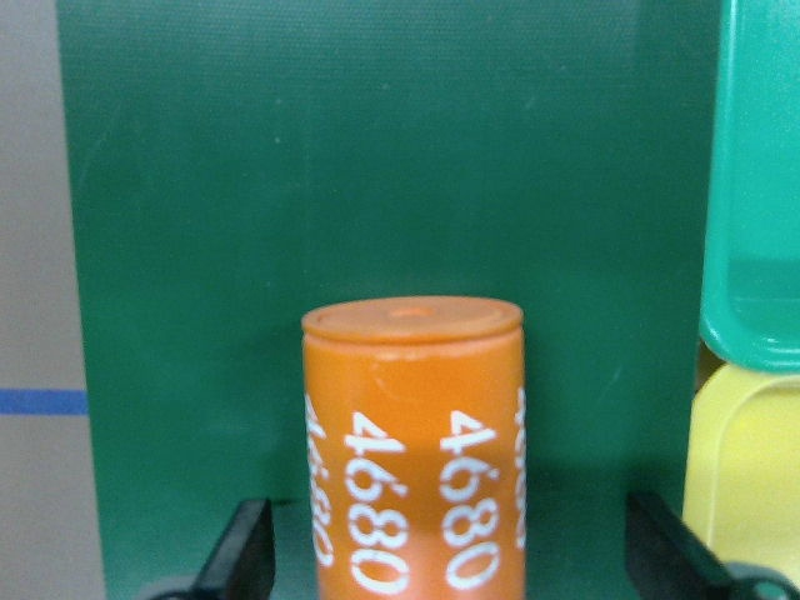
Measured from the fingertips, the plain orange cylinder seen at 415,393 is 6.3 centimetres away.
